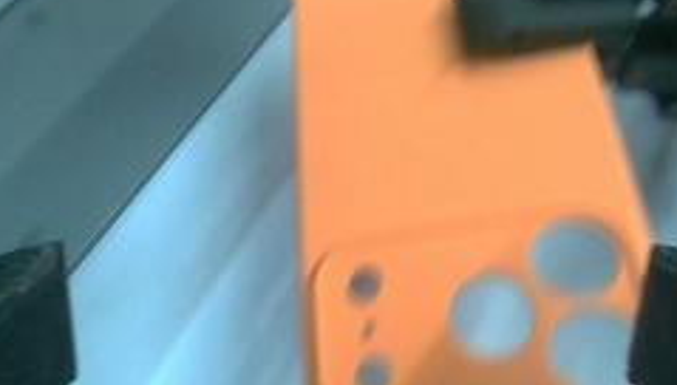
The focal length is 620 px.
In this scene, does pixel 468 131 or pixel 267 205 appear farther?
pixel 267 205

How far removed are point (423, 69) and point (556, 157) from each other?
0.039m

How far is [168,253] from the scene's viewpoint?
198mm

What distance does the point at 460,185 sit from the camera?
140mm

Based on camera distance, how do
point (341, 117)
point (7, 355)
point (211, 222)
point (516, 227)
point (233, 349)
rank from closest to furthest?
point (7, 355)
point (516, 227)
point (341, 117)
point (233, 349)
point (211, 222)

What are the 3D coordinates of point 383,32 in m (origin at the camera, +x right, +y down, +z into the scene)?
(0.011, -0.042, 0.165)

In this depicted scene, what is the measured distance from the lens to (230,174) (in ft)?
0.710

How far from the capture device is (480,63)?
15.5 cm

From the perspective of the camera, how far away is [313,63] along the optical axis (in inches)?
6.50

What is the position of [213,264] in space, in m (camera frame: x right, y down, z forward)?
(-0.041, 0.024, 0.198)

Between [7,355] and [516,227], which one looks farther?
[516,227]

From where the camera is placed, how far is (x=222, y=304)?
192 millimetres

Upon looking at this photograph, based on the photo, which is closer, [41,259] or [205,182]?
[41,259]

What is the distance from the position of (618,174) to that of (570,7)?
0.044 meters

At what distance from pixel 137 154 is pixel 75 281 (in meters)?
0.051

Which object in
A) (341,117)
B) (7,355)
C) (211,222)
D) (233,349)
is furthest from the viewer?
(211,222)

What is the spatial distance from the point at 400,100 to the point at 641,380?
0.086 metres

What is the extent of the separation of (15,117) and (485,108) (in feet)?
0.541

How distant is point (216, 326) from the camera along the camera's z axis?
188 mm

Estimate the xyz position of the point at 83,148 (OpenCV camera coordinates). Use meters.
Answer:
(-0.090, -0.015, 0.212)

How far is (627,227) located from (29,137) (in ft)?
0.622

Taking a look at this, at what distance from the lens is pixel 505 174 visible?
139 millimetres

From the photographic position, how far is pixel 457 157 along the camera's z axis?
14.3cm
